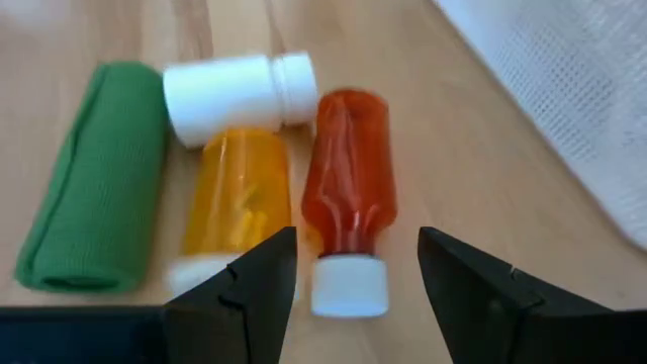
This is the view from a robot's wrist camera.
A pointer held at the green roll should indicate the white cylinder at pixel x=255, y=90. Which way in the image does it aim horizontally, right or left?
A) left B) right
B
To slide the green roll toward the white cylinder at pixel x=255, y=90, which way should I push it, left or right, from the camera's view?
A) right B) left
A
